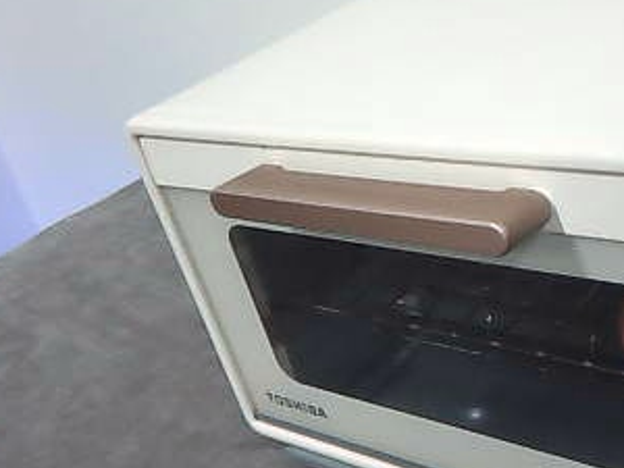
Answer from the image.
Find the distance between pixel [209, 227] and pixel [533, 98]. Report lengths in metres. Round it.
0.17 m
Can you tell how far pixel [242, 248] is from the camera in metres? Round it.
0.44 m
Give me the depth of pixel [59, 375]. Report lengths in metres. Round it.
0.67 m
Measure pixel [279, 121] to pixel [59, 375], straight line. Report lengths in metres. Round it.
0.37 m
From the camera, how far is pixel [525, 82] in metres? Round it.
0.34 m
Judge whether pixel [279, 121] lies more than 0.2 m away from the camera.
yes
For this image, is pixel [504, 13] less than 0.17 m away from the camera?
no
